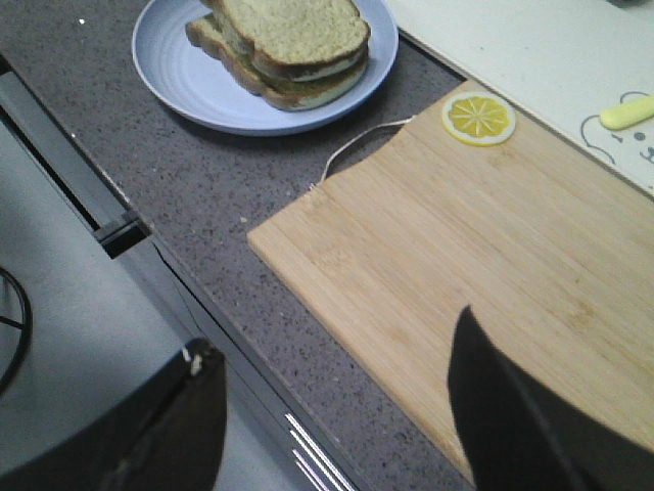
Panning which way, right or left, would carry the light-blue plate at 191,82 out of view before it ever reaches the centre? Right.
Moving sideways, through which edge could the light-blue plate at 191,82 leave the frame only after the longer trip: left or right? Right.
